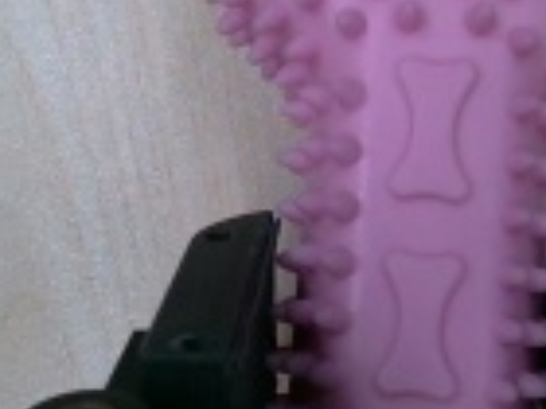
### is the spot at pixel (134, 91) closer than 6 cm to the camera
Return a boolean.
False

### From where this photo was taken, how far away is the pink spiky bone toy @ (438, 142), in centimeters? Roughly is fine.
8

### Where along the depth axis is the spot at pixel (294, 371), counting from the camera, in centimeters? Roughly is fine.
8

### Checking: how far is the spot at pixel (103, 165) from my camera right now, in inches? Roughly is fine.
5

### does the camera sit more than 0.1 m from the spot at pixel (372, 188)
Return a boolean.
False

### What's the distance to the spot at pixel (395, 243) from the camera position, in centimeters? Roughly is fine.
8

